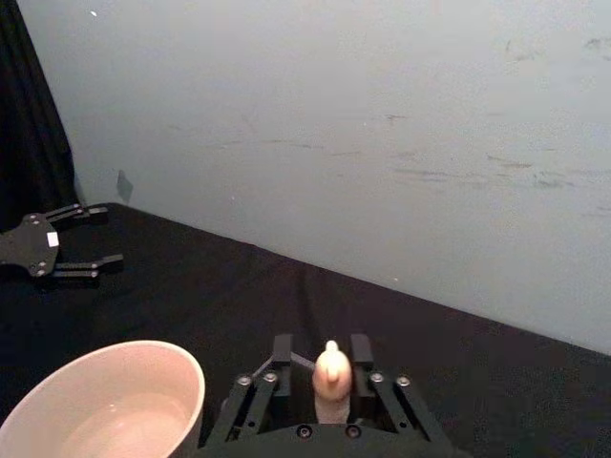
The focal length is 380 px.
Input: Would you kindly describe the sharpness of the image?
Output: Slightly soft and a little grainy.
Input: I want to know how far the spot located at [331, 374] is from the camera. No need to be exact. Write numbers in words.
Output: fifteen centimetres
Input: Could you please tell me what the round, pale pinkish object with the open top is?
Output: It is a bowl.
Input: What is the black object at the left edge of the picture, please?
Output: It is another robotic gripper with two open fingers.
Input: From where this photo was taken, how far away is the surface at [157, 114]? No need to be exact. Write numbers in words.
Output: sixty-five centimetres
